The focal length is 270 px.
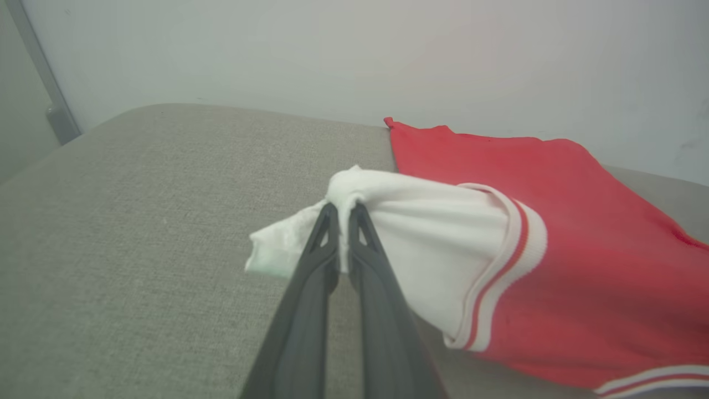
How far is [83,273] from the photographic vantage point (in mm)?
175

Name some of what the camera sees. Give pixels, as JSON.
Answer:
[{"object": "sleeve", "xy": [432, 250]}, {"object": "grey metal post", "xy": [46, 75]}]

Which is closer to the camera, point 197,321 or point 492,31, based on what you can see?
point 197,321

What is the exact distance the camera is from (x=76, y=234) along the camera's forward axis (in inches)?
7.83

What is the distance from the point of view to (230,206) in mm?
236

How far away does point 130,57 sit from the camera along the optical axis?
1.755 ft

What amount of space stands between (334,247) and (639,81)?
759 mm

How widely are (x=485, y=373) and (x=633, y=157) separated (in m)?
0.758

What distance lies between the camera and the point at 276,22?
48.5 centimetres

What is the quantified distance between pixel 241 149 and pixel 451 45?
42.2 cm

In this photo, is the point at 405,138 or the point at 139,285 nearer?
the point at 139,285

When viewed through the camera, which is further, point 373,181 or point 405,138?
point 405,138

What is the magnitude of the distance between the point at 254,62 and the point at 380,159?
370 millimetres

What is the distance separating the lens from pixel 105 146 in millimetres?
298

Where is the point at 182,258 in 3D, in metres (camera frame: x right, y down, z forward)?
(-0.121, 0.048, 0.193)

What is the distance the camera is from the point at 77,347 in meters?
0.143

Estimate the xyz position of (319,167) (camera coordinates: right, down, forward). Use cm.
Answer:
(-3.4, -2.6, 29.7)

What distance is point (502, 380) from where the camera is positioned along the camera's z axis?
158 millimetres
